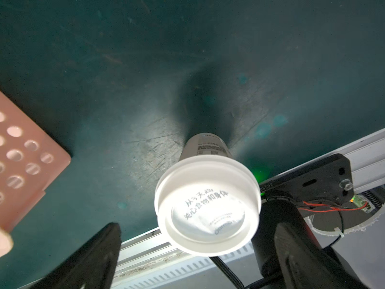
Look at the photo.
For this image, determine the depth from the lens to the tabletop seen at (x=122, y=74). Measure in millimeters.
137 mm.

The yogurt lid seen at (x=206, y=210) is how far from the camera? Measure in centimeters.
9.7 cm.

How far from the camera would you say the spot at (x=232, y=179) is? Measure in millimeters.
88 mm.

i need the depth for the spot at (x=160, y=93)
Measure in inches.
5.7 in.

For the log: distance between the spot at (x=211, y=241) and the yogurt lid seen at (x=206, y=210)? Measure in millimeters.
25 mm.

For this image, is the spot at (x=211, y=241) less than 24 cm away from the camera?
Yes.

